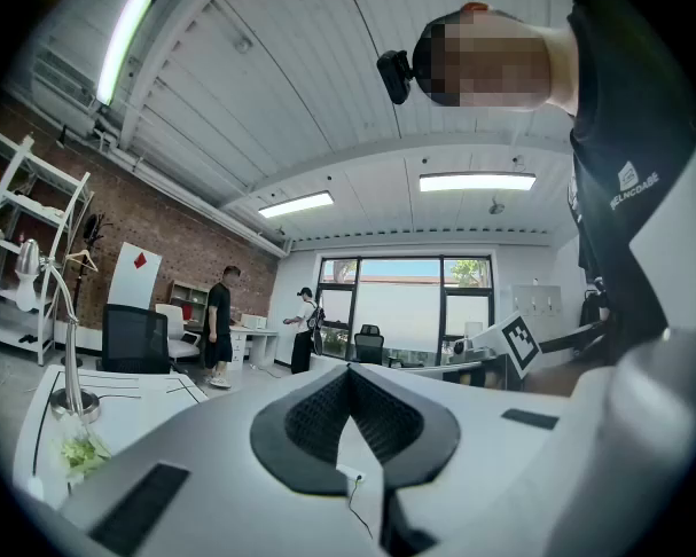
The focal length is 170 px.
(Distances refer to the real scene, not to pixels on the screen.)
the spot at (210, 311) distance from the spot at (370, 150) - 247cm
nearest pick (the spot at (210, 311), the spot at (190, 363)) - the spot at (210, 311)
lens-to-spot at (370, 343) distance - 270cm
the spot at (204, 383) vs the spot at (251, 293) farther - the spot at (251, 293)
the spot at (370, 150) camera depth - 145cm
